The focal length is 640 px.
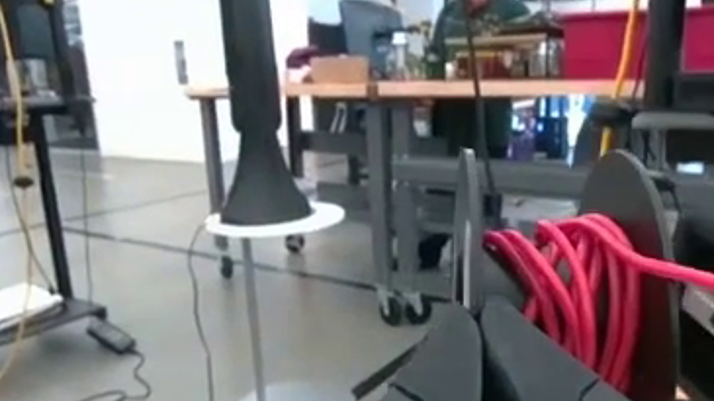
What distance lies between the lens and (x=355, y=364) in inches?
89.29

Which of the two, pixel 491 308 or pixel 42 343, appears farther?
pixel 42 343

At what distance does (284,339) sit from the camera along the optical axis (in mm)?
2532

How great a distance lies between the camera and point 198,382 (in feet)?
7.248

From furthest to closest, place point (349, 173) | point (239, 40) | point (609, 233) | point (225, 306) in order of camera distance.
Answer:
1. point (349, 173)
2. point (225, 306)
3. point (239, 40)
4. point (609, 233)

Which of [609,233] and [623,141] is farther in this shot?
[623,141]

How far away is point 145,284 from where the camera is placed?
3.266 m

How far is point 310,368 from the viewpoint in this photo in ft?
7.404

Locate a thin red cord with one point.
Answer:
(572,290)

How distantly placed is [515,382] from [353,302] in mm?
2882

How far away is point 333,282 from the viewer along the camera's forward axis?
3.195 metres

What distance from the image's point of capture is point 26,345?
2.591 m

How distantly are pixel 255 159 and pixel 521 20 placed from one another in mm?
1075

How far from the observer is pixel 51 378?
230.4cm

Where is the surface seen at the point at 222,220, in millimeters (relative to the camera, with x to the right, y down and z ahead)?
(-372, 57, 1819)

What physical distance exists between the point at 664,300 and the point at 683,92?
0.784m

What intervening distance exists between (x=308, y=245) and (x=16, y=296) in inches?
62.46

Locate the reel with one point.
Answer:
(468, 249)

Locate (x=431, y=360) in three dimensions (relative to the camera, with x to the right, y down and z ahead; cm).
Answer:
(1.0, 2.1, 8.0)
